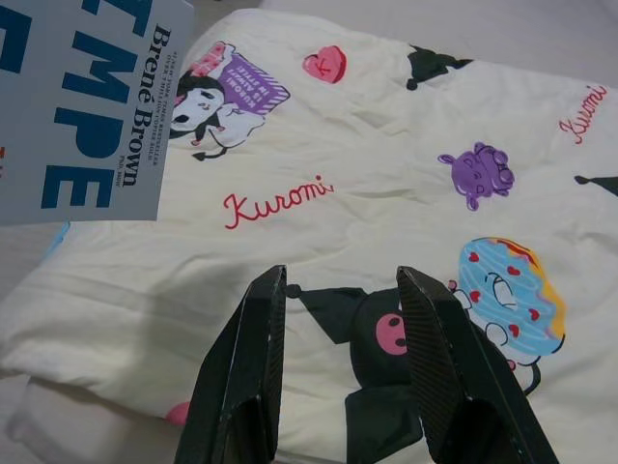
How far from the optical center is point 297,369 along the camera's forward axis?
0.363m

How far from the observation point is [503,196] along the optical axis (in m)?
0.521

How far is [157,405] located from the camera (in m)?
0.335

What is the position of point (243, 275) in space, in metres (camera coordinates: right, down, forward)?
(-0.068, 0.045, 0.405)

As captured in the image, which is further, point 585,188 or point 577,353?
point 585,188

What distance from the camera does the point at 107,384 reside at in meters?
0.345

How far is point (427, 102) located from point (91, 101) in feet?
1.651

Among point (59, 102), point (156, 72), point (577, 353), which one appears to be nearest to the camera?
point (59, 102)

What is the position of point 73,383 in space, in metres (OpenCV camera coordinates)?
(-0.207, 0.133, 0.348)

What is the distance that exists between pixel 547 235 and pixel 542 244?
19 millimetres

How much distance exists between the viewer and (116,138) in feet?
0.777

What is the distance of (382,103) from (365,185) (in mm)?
161

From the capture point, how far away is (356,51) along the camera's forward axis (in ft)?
2.111

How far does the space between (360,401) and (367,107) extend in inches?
15.89

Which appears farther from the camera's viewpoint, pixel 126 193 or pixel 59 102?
pixel 126 193

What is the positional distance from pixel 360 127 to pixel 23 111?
43.3 cm

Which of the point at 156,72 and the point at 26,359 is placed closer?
the point at 156,72

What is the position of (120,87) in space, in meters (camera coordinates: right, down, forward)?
(-0.109, -0.083, 0.227)

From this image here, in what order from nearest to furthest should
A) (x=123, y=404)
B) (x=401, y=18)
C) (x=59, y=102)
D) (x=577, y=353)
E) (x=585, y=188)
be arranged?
(x=59, y=102) < (x=123, y=404) < (x=577, y=353) < (x=585, y=188) < (x=401, y=18)

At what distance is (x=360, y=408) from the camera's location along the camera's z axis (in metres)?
0.354

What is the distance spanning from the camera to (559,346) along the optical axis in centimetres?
40.1

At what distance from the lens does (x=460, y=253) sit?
0.455 metres

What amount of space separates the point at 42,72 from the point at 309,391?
30.4cm
